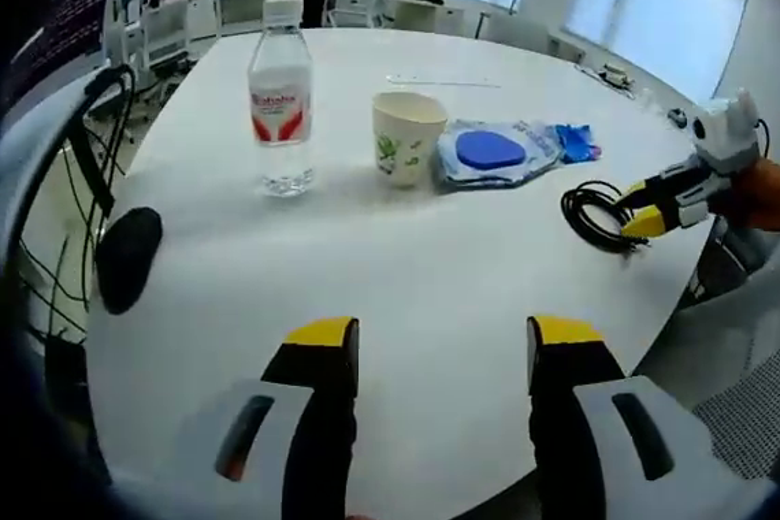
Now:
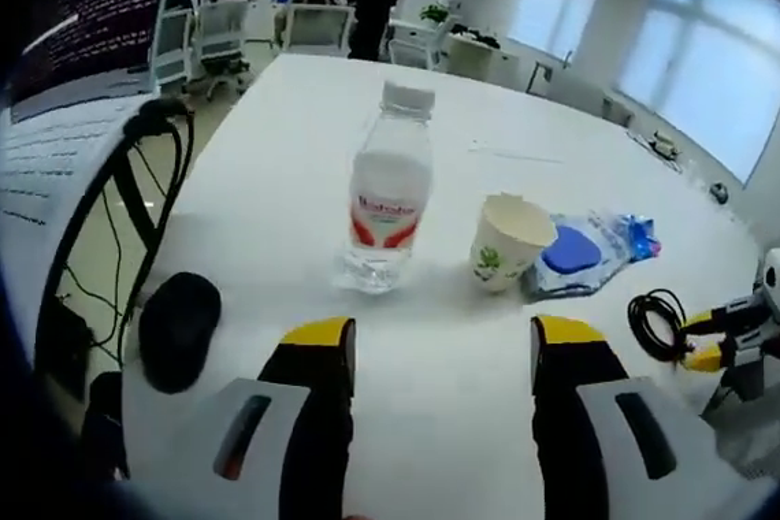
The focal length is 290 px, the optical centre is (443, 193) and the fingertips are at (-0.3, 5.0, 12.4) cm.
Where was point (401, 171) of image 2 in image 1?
[286, 75]
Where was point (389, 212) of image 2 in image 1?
[275, 103]
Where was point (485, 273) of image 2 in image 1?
[387, 164]
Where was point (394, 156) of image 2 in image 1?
[281, 68]
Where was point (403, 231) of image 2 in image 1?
[291, 121]
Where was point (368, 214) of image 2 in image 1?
[260, 108]
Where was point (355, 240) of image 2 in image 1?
[257, 140]
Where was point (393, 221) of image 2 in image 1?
[280, 111]
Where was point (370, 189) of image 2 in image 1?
[258, 87]
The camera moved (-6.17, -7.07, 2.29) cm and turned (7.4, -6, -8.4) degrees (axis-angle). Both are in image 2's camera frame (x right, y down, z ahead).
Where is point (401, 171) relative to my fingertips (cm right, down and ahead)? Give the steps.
In image 1: (286, 75)
Lens distortion: too large to triangulate
Estimated depth ≈ 16.9 cm
Right of the camera = (x − centre x) × depth / focal length = (401 − 443) × 16.9 / 290 = -2.4 cm
Down from the camera = (y − centre y) × depth / focal length = (171 − 193) × 16.9 / 290 = -1.3 cm
Offset = (right, down, depth) − fingertips = (-2.4, -1.3, 16.9) − (-0.3, 5.0, 12.4) = (-2.1, -6.3, 4.5) cm
Would closing now pinch that exact spot? no
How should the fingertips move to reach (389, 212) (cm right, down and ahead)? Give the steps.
In image 1: (275, 103)
Lens distortion: too large to triangulate
Estimated depth ≈ 18.0 cm
Right of the camera = (x − centre x) × depth / focal length = (389 − 443) × 18.0 / 290 = -3.4 cm
Down from the camera = (y − centre y) × depth / focal length = (212 − 193) × 18.0 / 290 = 1.2 cm
Offset = (right, down, depth) − fingertips = (-3.4, 1.2, 18.0) − (-0.3, 5.0, 12.4) = (-3.1, -3.8, 5.6) cm
Would closing now pinch that exact spot? no
